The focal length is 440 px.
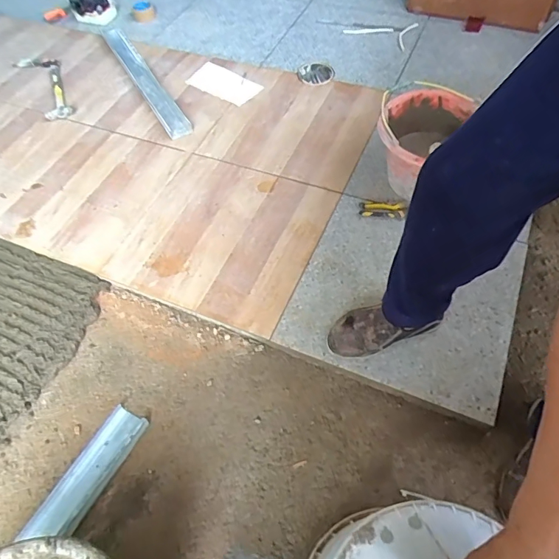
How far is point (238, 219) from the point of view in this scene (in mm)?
1178

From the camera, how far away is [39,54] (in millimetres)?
1572

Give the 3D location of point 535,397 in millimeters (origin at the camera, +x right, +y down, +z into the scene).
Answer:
(538, 249, 923)

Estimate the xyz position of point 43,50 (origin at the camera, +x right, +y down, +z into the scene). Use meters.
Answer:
(-0.843, -0.819, 1.568)

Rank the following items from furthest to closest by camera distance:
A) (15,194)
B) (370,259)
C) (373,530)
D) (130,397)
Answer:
1. (15,194)
2. (370,259)
3. (130,397)
4. (373,530)

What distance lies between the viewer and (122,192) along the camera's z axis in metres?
1.233

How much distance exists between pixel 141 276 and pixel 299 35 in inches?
44.38

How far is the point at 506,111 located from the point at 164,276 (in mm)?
818

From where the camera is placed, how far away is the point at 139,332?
1.058 metres

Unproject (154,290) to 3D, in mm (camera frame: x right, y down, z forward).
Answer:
(-307, 26, 1075)

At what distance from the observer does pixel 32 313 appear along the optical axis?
107.2cm

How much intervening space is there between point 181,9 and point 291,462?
162.7 cm

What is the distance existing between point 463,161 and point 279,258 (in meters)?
0.611

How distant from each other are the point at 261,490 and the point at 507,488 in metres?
0.460

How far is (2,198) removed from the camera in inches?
49.79

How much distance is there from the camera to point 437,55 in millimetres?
1566

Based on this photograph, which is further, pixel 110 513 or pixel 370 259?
pixel 370 259

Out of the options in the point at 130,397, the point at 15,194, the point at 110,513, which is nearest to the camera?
the point at 110,513

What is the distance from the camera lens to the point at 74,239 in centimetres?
116.8

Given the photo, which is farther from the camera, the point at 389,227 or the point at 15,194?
the point at 15,194

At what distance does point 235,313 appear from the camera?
3.400ft

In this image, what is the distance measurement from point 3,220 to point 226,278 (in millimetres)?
657

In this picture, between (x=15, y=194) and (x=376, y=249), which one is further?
(x=15, y=194)
